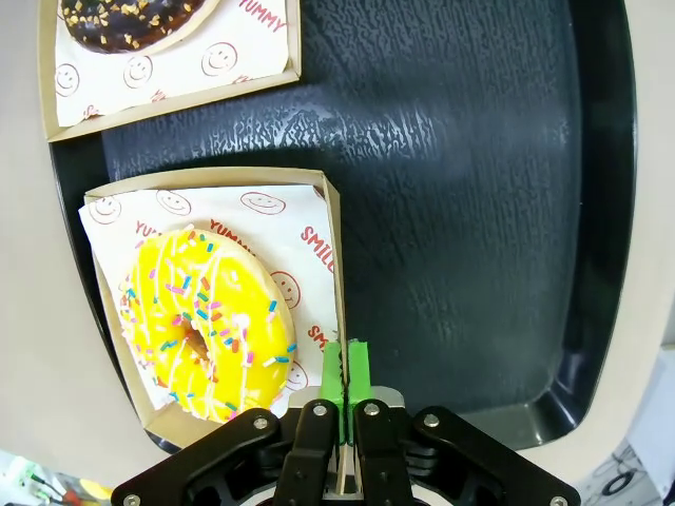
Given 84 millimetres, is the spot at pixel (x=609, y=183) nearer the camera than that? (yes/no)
no

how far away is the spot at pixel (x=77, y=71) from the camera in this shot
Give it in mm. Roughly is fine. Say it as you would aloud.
one hundred thirty-six millimetres

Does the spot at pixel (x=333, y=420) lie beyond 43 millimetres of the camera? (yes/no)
yes

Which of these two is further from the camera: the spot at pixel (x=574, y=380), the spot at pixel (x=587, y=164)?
the spot at pixel (x=574, y=380)

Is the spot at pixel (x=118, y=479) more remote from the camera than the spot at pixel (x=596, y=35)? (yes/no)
yes

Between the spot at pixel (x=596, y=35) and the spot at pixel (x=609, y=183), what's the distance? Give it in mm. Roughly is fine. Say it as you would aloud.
seventy-five millimetres

